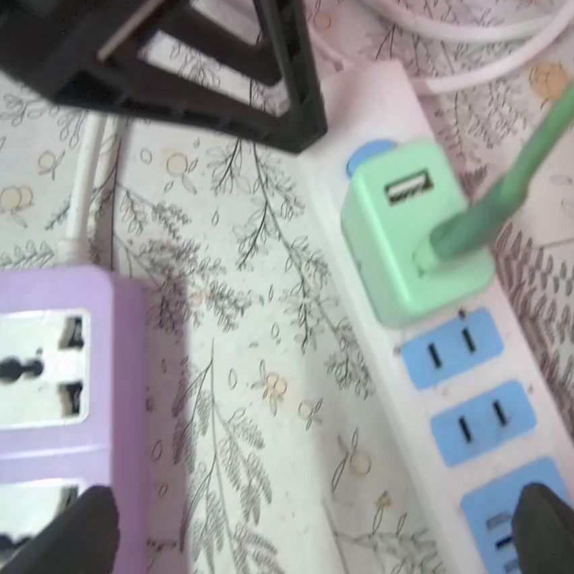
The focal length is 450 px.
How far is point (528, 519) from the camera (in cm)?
9.2
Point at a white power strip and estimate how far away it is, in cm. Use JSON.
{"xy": [383, 108], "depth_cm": 17.4}
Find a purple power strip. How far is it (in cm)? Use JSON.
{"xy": [40, 422], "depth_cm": 14.4}
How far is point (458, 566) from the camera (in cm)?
14.4
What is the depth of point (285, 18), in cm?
11.3
